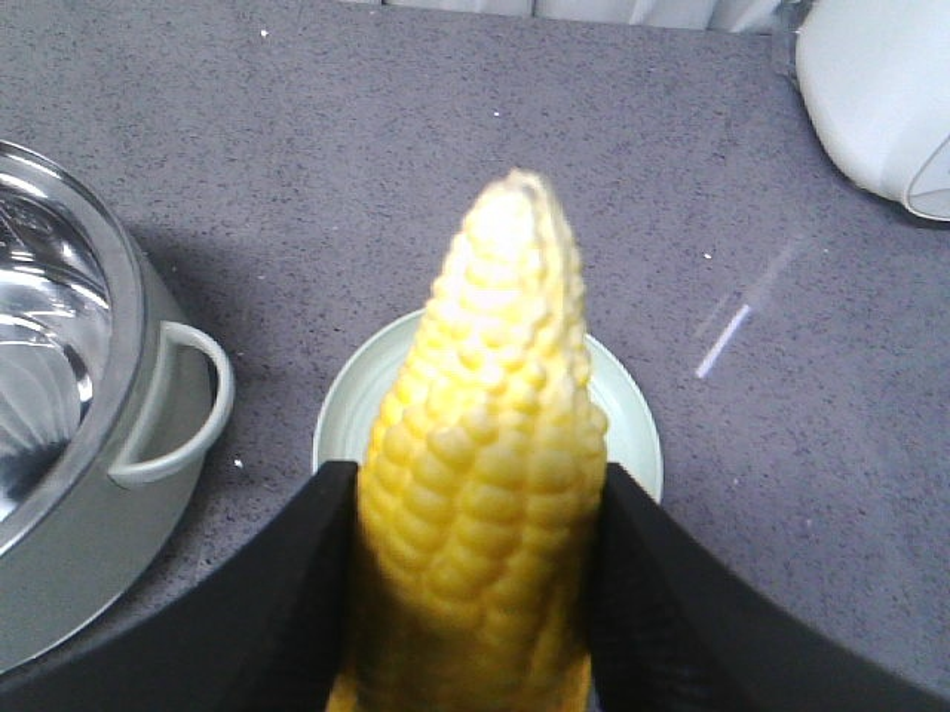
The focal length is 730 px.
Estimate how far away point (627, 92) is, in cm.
56.1
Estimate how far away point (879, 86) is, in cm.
48.0
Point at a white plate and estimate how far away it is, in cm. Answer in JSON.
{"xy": [364, 378], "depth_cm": 42.5}
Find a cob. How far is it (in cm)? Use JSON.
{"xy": [480, 481], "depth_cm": 9.4}
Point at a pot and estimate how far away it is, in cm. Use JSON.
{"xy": [113, 416], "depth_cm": 29.4}
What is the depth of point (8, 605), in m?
0.298
